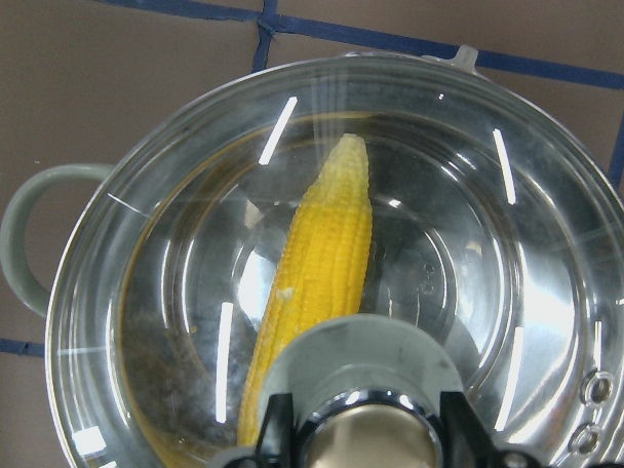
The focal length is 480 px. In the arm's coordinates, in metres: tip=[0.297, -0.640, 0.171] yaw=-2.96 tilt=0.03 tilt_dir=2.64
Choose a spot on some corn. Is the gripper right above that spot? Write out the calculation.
Corn: pixel (322, 266)
Where the gripper would land: (365, 418)
Gap right in the picture ≈ -0.013 m
Gap up in the picture ≈ 0.039 m
Picture right, in the arm's axes = (cos(yaw), sin(yaw)) = (cos(-2.96), sin(-2.96)) = (-0.984, -0.181)
Picture up, in the arm's axes = (-sin(yaw), cos(yaw)) = (0.181, -0.984)
Move = gap right × picture right + gap up × picture up = -0.013 × (-0.984, -0.181) + 0.039 × (0.181, -0.984) = (0.020, -0.036) m
Goal = tip + move = (0.297, -0.640) + (0.020, -0.036) = (0.317, -0.676) m
Length of the move = √(0.020² + (-0.036)²) = 0.041 m
Lined up (within 0.02 m)? 0.041 ≥ 0.02, so no
